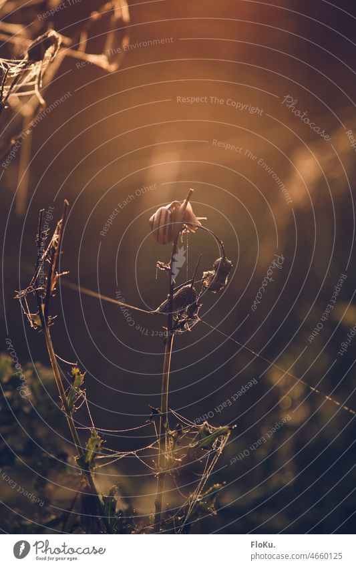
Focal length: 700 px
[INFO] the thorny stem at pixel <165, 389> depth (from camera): 12 inches.
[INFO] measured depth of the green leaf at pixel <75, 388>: 12 inches.
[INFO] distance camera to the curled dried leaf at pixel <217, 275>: 12 inches.
